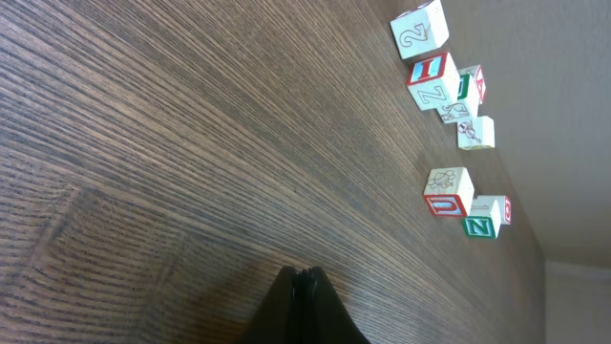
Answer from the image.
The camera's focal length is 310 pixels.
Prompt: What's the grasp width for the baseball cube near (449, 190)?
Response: 41 mm

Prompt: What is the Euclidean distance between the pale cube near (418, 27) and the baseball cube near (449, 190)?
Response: 126 mm

